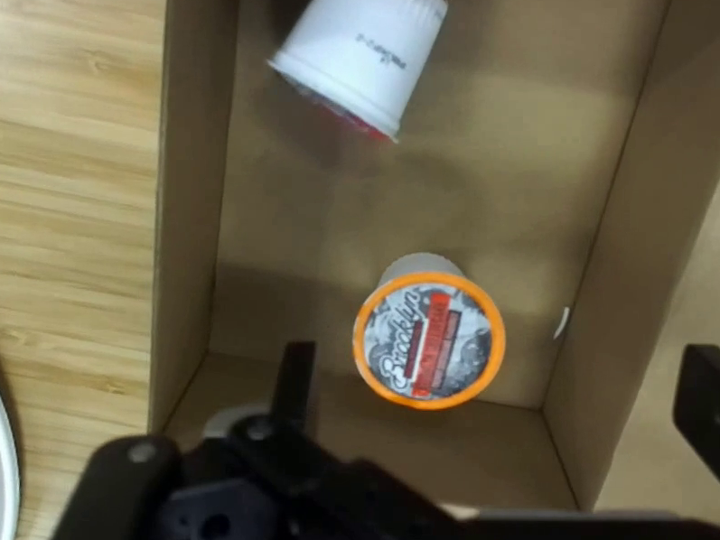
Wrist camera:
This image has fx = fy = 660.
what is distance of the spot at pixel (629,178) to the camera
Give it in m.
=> 0.230 metres.
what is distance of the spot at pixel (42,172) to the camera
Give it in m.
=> 0.253 metres.
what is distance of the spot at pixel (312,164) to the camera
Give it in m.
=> 0.247 metres.
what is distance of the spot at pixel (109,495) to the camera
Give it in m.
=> 0.097 metres.
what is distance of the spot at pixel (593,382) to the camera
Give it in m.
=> 0.228 metres.
